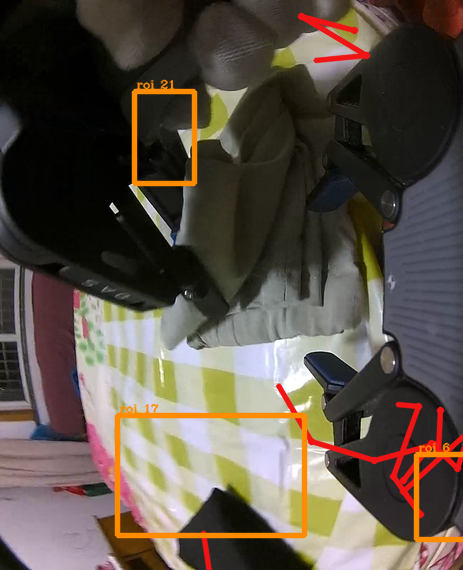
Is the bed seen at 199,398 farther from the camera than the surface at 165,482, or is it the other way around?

the surface at 165,482

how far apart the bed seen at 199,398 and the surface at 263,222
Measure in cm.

around 22.6 cm

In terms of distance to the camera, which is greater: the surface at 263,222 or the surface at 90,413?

the surface at 90,413

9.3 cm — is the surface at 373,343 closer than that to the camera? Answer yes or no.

no

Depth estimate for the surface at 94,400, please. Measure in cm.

around 80.8 cm

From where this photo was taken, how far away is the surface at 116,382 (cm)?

around 55.2 cm

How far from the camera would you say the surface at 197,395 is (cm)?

around 28.6 cm

